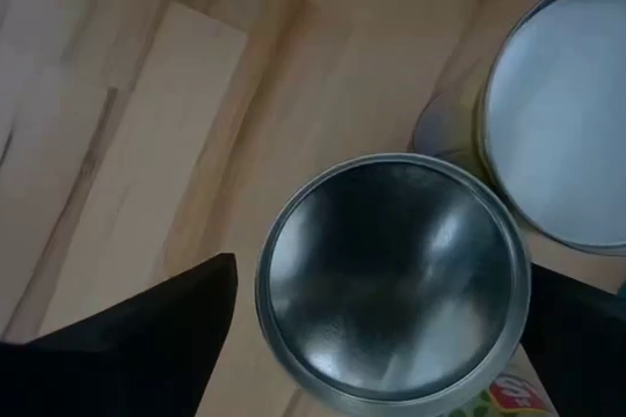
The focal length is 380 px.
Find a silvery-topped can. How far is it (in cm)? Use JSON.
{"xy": [393, 284], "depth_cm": 8.7}
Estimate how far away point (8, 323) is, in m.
0.193
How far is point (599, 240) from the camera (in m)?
0.089
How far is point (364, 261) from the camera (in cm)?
8.8
